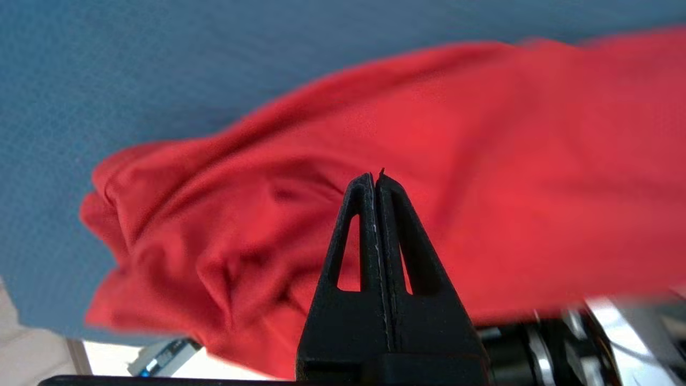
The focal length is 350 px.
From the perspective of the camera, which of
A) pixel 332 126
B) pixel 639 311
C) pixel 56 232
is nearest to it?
pixel 332 126

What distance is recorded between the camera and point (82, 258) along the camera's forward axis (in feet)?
0.803

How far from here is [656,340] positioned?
19.48 inches

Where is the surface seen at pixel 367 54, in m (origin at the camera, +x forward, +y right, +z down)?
(0.196, 0.015, -0.081)

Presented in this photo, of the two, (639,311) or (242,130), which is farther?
(639,311)

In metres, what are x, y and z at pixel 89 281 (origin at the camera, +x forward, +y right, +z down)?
(0.252, -0.183, 0.060)

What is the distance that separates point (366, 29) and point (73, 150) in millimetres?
204

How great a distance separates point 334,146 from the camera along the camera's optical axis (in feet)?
0.627

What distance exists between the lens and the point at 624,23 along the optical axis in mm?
189

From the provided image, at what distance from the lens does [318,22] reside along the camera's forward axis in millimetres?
193

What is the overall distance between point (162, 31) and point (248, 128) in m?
0.085

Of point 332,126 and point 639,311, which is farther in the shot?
point 639,311

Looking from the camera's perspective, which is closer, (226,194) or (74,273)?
(226,194)

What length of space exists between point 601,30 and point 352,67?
0.456ft

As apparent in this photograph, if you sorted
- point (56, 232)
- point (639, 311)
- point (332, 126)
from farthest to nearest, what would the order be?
point (639, 311) → point (56, 232) → point (332, 126)

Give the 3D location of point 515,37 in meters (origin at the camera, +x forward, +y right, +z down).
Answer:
(0.190, 0.096, -0.089)

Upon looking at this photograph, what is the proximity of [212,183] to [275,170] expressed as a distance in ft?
0.117

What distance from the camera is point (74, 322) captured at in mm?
284

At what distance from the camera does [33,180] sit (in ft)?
0.785

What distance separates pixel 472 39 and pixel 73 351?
1.276 metres

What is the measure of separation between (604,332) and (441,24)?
21.54 inches

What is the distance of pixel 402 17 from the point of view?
18.5cm

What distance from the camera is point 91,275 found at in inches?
9.83
